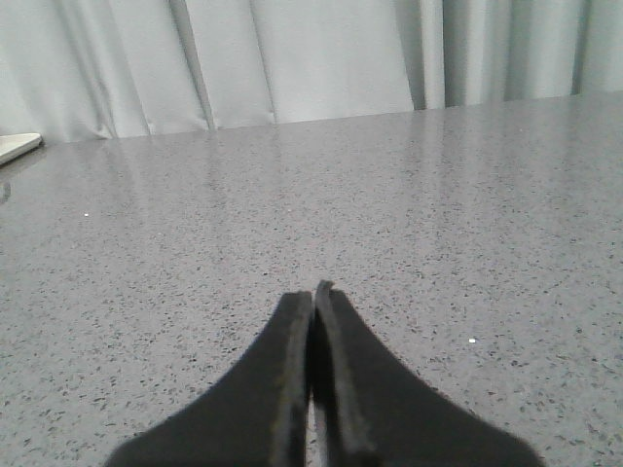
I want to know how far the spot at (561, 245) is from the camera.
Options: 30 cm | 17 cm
30 cm
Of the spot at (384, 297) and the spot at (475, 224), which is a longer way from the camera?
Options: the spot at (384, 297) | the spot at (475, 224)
the spot at (475, 224)
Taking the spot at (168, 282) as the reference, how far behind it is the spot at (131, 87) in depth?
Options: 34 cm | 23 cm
34 cm
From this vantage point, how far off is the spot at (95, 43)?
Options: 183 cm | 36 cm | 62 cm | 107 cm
62 cm
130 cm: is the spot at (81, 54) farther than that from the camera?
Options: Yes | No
No
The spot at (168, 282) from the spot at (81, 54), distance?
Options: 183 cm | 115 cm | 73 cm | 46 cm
46 cm
